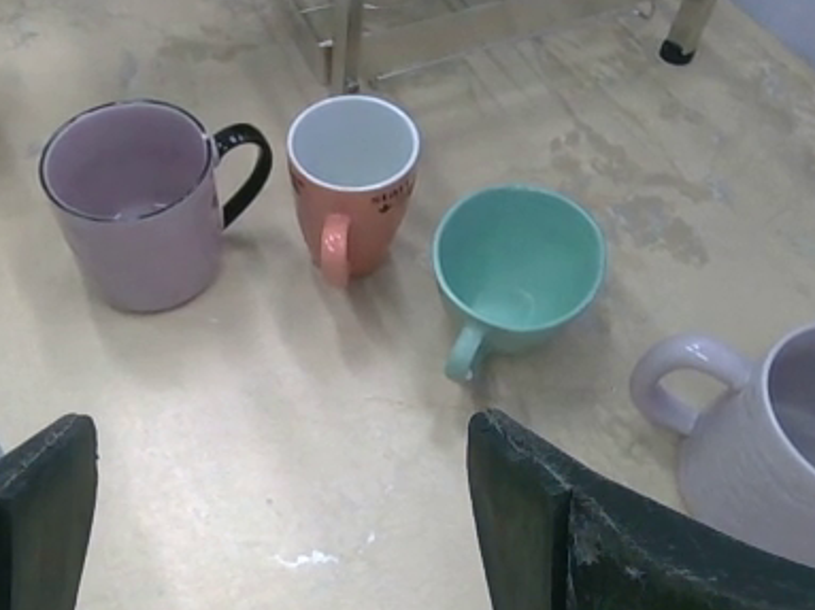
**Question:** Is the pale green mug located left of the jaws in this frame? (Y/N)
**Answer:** N

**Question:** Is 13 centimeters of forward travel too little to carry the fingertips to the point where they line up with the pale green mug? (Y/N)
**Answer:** Y

